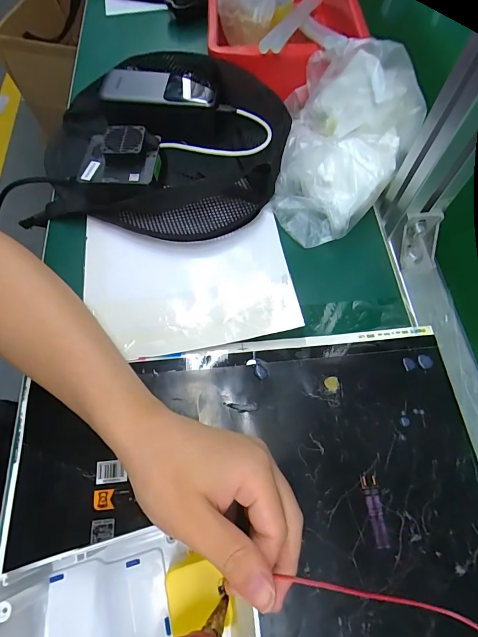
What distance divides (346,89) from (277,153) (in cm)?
8.8

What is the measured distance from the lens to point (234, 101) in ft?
1.246

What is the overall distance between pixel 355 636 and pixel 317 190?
0.361 meters

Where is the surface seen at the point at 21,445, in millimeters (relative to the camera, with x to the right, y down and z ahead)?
(-173, 102, 281)

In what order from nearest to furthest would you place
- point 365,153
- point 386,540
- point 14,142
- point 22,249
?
point 386,540 → point 22,249 → point 365,153 → point 14,142

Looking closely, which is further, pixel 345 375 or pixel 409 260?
pixel 409 260

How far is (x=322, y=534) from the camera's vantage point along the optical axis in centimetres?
25.4

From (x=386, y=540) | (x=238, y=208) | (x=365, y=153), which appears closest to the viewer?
(x=386, y=540)

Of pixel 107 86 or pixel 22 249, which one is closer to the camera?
pixel 22 249

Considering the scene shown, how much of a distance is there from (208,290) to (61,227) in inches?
7.11

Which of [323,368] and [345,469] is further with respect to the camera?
[323,368]

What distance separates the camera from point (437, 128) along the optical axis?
269 millimetres

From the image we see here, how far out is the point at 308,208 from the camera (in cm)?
35.7

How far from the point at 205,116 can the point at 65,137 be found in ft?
0.579

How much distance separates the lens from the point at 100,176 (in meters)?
0.352

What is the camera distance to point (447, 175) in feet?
0.945

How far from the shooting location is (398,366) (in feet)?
0.996

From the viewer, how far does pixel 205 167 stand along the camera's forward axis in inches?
14.46

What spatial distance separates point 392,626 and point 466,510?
0.311 ft

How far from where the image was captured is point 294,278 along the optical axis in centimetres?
34.1

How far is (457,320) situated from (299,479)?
209mm

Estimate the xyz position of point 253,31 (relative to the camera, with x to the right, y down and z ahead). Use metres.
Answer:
(0.017, -0.351, 0.430)

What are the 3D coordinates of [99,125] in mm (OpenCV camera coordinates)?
(-164, -228, 416)
